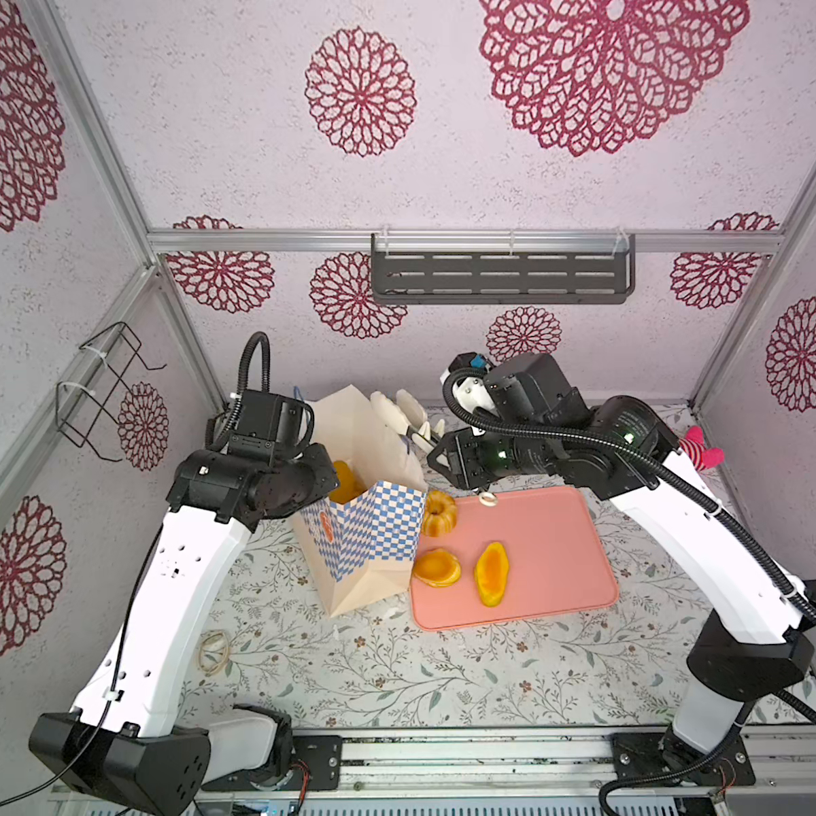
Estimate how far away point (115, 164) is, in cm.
83.4
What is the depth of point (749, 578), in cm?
42.6
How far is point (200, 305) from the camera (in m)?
1.07
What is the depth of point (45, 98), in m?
0.73
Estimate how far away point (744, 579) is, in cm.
42.6
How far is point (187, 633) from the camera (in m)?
0.43
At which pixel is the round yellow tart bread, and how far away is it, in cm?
(438, 568), 90.7 cm
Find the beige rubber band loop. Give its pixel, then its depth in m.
(202, 640), 0.858 m
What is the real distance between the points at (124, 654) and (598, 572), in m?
0.78
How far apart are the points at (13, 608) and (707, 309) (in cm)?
132.6
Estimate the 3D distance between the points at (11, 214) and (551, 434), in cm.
75.6
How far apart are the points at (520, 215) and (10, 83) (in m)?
0.77
